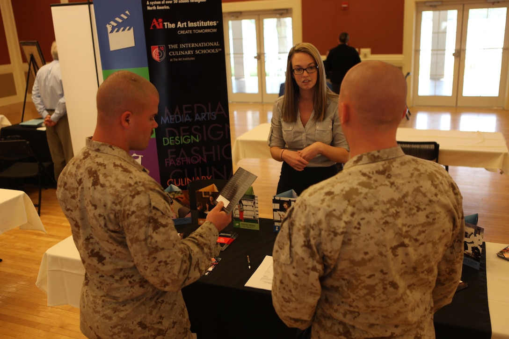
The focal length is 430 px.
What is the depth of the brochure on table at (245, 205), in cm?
235.5
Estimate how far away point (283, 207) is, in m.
2.250
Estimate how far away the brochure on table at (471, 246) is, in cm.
190.6
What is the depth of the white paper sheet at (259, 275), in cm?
188.9
